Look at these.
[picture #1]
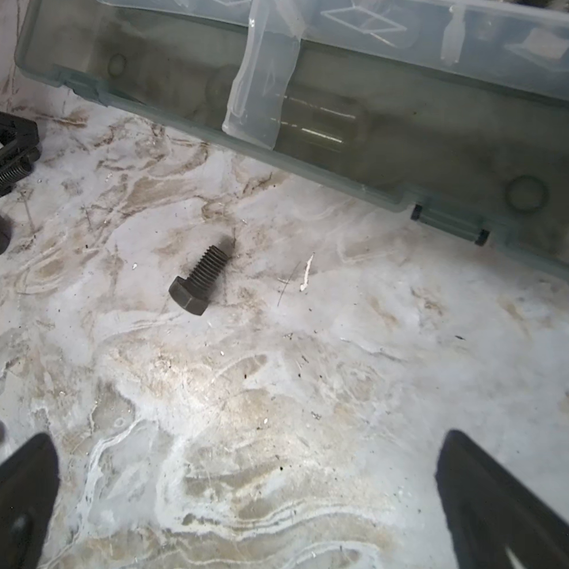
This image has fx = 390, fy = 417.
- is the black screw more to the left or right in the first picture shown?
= left
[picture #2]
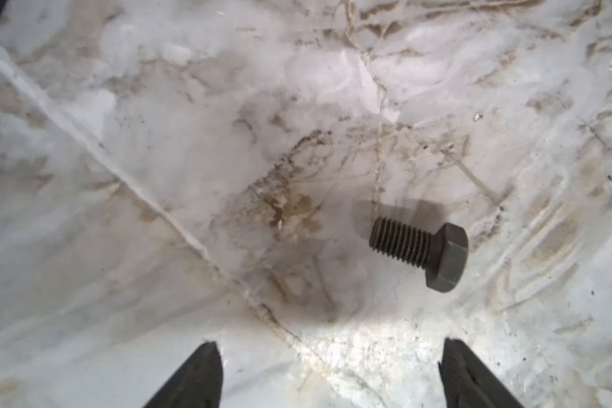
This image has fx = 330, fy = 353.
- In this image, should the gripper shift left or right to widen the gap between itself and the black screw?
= left
